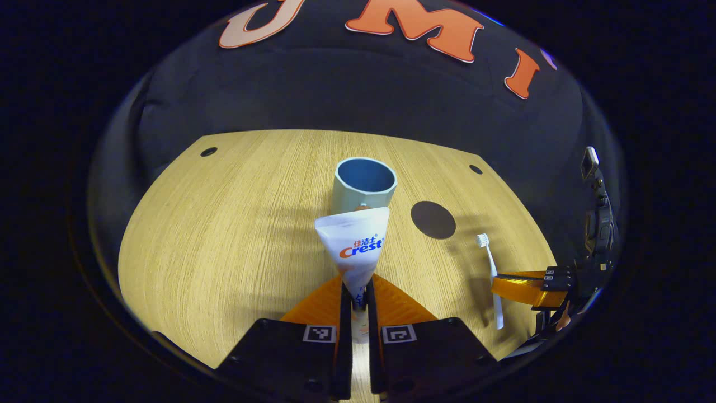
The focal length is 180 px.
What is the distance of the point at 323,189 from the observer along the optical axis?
288 mm

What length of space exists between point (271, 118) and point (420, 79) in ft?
1.516

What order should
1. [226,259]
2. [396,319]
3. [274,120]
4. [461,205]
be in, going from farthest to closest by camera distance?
[274,120]
[461,205]
[226,259]
[396,319]

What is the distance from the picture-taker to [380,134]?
20.17 inches

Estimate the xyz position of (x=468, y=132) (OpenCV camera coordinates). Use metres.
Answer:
(0.382, -0.278, 0.477)

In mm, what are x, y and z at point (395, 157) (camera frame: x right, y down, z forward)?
(93, -129, 413)

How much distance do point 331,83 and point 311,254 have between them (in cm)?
47.1

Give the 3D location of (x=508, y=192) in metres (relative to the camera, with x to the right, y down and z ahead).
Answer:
(0.472, -0.038, 0.406)

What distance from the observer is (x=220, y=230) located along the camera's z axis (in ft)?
0.642

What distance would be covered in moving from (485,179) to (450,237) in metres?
0.331

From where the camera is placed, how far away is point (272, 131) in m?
0.452

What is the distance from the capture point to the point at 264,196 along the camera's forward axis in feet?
0.835

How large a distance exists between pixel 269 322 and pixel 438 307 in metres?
0.192

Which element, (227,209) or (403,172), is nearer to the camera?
(227,209)

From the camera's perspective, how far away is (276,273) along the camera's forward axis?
0.564 ft

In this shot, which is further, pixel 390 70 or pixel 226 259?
pixel 390 70

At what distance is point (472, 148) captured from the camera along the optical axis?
53.3 cm

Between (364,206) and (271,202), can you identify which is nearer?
(364,206)

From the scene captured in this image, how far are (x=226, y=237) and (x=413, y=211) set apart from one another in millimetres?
285

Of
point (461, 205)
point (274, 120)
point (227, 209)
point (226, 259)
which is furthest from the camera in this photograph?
point (274, 120)

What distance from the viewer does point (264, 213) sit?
23.0cm

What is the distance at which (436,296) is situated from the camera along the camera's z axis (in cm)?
17.6

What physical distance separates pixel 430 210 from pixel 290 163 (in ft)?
0.935
